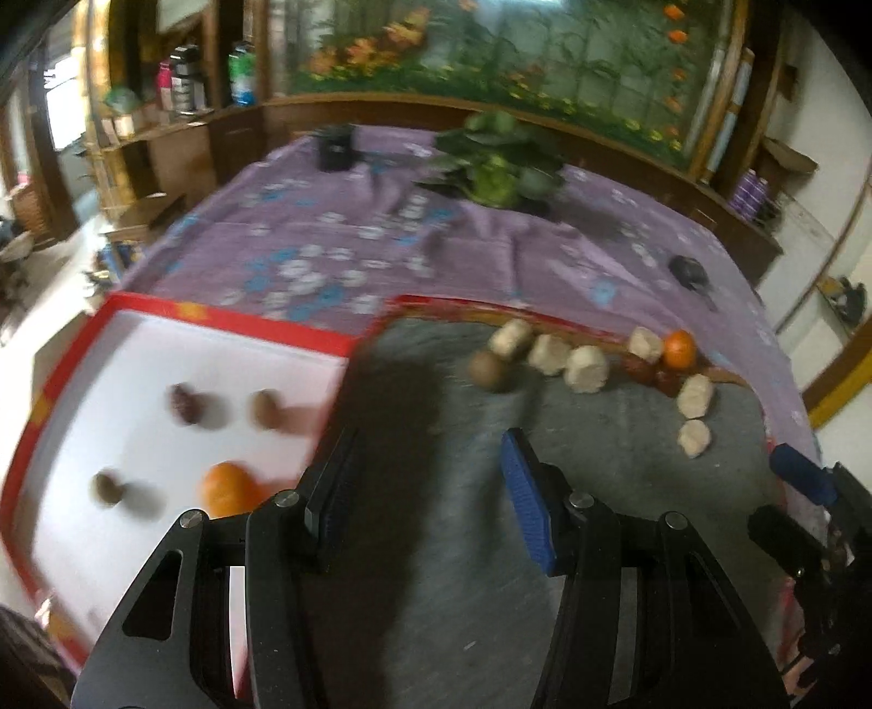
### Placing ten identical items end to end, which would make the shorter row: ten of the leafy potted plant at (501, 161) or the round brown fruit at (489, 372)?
the round brown fruit

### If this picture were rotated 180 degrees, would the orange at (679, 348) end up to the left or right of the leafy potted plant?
left

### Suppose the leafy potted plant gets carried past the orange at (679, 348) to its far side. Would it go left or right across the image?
right

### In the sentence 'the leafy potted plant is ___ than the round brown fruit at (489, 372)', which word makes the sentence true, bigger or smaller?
bigger

